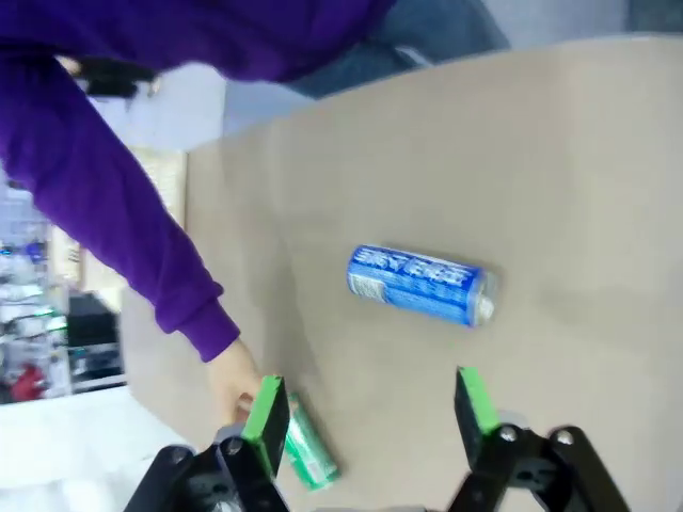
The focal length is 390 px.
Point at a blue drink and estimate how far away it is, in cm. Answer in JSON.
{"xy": [418, 284], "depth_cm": 31.3}
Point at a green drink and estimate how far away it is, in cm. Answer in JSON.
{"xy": [308, 454], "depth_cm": 41.7}
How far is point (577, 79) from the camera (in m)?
0.257
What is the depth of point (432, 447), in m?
0.358
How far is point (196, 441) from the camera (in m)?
0.659
